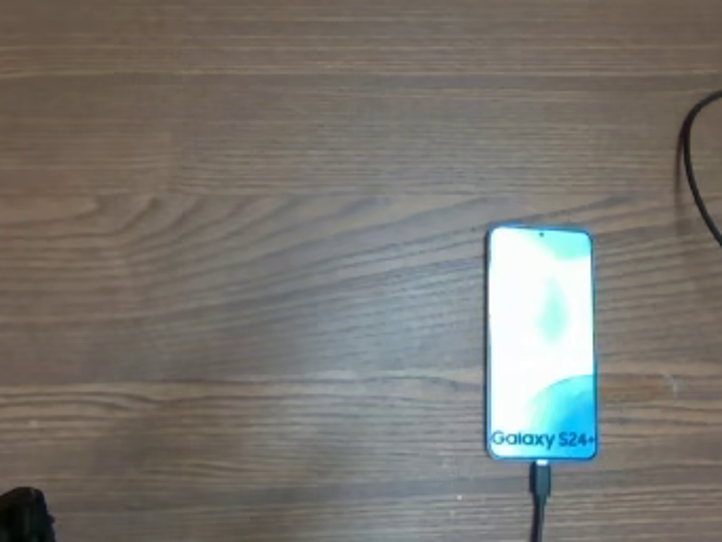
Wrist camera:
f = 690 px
**Question:** How far apart, point to point, are the spot at pixel <81, 147> and the spot at pixel <659, 316> in cm? Return JSON.
**Answer:** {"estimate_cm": 41.4}

**Question:** How far apart, point to point, are the spot at pixel <570, 473> and the spot at pixel <682, 56> in cm? Return JSON.
**Answer:** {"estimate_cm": 32.6}

**Question:** How far apart, point to point, are the spot at pixel <479, 267> and the spot at pixel <551, 17> in cm? Return JSON.
**Answer:** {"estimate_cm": 20.3}

**Question:** What's the depth to the spot at pixel <551, 17> in cm? Return JSON.
**Answer:** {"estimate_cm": 51.6}

